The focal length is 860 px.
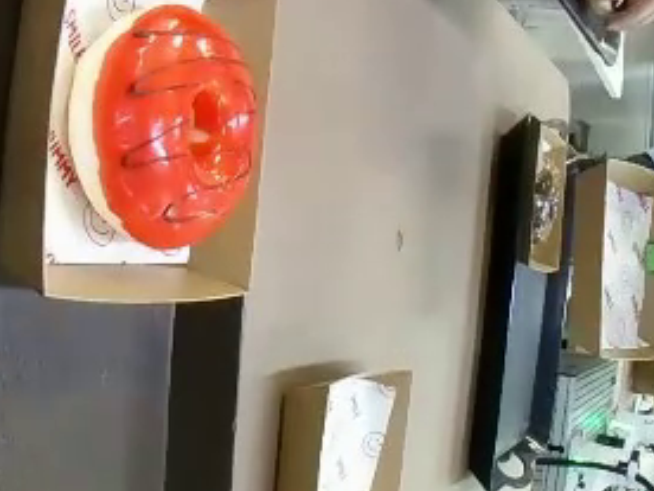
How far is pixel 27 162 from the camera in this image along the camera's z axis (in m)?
0.26

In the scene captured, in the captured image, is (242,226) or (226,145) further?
(242,226)

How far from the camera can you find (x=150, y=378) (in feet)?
1.22

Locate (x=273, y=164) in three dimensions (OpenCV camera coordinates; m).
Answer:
(-0.029, -0.044, 0.467)

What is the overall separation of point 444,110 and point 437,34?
2.53 inches

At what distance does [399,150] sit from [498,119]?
0.26 metres

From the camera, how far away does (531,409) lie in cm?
102.3

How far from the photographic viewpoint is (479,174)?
0.81 metres

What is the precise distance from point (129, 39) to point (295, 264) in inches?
8.73

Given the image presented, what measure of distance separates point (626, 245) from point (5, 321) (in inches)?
19.34

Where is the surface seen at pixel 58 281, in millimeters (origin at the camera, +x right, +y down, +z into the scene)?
(-92, 10, 283)

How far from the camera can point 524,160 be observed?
84.1 centimetres

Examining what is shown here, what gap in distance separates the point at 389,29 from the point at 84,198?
1.119ft

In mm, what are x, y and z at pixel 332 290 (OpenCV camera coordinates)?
(4, 28, 546)

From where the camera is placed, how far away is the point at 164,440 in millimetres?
382

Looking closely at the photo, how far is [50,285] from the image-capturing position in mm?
270

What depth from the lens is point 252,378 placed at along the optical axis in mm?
461

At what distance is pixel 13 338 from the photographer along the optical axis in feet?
0.97

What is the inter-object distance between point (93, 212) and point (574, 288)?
0.40 meters
